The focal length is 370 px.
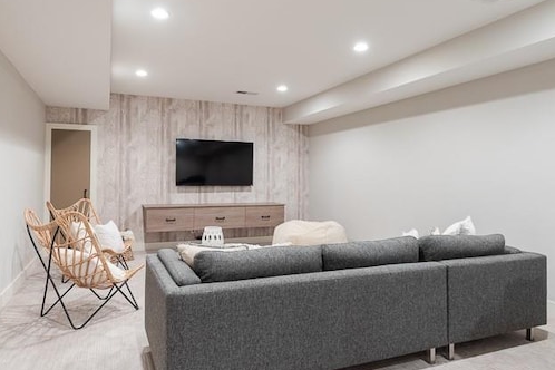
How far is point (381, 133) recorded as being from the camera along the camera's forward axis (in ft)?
18.1

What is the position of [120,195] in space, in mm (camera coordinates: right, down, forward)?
(-2507, 166, 5847)

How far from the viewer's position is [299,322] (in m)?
2.09

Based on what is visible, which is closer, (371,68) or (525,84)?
(525,84)

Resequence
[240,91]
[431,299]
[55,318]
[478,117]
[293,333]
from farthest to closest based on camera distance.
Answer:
[240,91] > [478,117] > [55,318] > [431,299] > [293,333]

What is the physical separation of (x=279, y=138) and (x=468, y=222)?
4.23 metres

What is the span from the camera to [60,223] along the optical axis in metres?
2.86

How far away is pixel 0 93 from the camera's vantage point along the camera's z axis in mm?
3073

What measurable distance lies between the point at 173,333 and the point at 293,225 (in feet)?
11.3

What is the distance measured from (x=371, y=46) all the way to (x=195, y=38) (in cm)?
178

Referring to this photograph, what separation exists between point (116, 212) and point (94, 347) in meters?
3.51

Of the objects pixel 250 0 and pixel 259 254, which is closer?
pixel 259 254

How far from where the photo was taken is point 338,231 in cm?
501

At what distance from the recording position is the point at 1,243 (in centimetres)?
324

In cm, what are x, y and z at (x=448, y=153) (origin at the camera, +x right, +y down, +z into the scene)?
(200, -38, 451)

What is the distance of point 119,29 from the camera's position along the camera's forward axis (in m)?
3.28

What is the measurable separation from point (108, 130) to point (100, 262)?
11.0 ft

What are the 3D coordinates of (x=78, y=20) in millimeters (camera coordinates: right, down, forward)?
(-1371, -1133, 2450)

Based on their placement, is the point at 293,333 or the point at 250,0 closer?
the point at 293,333

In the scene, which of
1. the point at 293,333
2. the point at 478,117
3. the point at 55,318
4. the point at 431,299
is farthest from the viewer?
the point at 478,117

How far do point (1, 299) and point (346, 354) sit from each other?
3.01 metres

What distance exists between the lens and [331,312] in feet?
7.12

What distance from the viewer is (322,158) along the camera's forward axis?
6.86 metres
